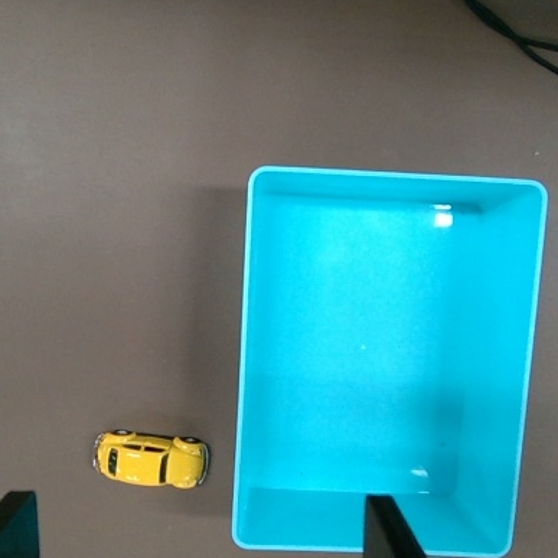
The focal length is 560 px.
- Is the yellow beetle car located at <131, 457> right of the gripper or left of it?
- left
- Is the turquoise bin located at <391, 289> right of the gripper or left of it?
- right
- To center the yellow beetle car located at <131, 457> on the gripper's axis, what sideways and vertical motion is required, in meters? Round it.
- left 0.09 meters, down 0.13 meters
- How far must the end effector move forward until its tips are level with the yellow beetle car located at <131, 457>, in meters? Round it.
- 0.36 meters
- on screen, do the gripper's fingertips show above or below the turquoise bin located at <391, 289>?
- below
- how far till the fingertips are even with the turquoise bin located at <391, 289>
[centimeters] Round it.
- 39 centimeters
